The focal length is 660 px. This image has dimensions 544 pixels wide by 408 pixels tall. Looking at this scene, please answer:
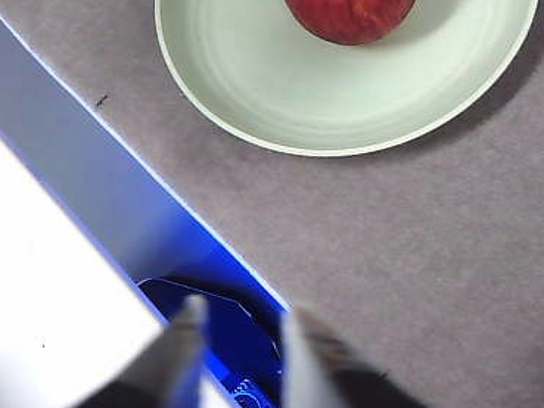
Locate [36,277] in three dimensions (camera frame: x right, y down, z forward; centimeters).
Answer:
(-13.4, 4.2, 37.5)

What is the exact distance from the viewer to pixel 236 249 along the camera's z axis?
344 mm

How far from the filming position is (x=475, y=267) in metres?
0.319

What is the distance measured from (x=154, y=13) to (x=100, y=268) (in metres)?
0.154

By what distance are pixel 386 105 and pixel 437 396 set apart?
14.5 centimetres

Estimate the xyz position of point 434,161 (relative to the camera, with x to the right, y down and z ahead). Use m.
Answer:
(0.081, -0.022, 0.337)

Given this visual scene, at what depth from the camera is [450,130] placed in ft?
1.116

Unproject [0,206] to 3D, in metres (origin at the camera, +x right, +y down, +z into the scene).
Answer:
(-0.162, 0.002, 0.392)

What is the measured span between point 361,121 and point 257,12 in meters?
0.093

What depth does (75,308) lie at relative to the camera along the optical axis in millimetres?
362

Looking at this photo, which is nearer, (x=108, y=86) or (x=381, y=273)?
(x=381, y=273)

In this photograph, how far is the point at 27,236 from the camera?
38.3 cm

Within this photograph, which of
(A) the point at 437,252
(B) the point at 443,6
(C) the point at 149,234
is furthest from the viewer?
(C) the point at 149,234

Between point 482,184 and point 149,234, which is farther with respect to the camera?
point 149,234

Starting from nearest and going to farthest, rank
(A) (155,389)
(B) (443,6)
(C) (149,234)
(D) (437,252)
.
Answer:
(A) (155,389), (D) (437,252), (B) (443,6), (C) (149,234)

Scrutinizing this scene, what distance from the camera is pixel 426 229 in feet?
1.078

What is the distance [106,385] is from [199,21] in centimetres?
31.6

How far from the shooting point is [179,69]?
357 mm

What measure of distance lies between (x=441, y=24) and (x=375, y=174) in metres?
0.089

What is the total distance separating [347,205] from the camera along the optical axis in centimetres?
34.0

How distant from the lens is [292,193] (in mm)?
347

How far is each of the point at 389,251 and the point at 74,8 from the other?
243 millimetres

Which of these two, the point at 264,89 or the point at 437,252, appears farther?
the point at 264,89
